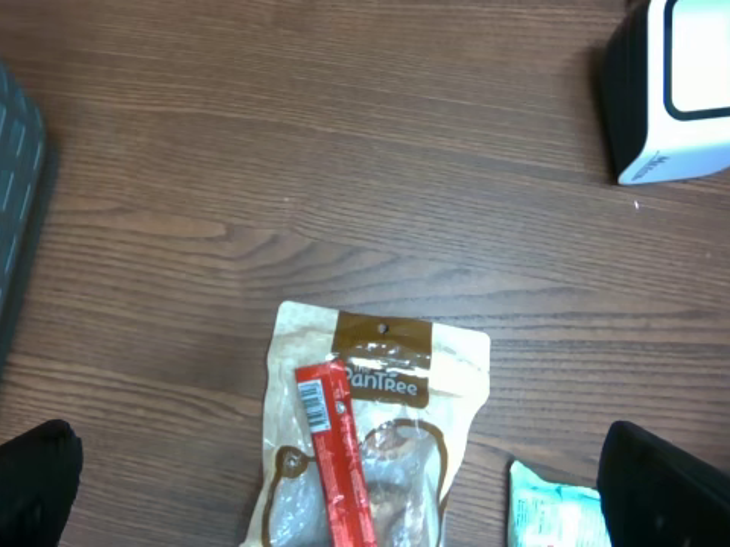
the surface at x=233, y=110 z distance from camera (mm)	387
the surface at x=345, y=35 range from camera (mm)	406
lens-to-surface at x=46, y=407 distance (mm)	336
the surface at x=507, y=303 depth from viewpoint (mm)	377
